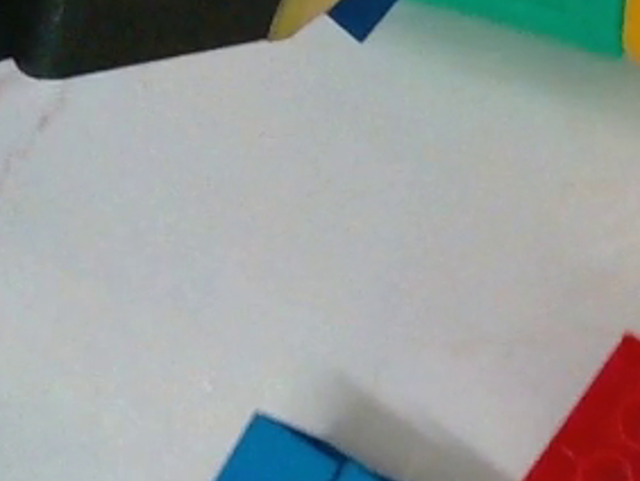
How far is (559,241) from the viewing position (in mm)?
248

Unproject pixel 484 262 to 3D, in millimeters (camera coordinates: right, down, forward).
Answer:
(48, 6, 258)

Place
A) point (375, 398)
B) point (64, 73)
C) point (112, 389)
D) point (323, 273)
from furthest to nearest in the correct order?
point (112, 389) → point (323, 273) → point (375, 398) → point (64, 73)

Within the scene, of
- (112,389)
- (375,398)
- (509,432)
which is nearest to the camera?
(509,432)

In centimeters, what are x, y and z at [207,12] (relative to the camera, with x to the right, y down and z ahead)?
(-1.6, -3.3, 13.7)

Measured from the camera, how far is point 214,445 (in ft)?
0.931

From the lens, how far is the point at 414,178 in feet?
0.937

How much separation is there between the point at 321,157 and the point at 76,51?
0.605 ft

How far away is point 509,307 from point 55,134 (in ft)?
0.746

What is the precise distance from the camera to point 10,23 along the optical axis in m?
0.131

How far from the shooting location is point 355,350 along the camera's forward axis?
10.64 inches

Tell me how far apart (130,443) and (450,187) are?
0.443 ft

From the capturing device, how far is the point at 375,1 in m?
0.184

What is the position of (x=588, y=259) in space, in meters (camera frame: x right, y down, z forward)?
(0.074, 0.005, 0.240)

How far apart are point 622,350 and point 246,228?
0.498 feet

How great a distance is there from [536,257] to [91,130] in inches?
8.22

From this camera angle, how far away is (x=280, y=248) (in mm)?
303

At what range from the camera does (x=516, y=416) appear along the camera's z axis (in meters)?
0.233

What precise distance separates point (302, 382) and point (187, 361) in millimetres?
48

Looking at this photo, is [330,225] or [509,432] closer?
[509,432]

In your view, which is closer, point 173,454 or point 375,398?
point 375,398

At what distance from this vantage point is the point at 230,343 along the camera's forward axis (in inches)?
11.71

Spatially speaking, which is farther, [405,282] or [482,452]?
[405,282]
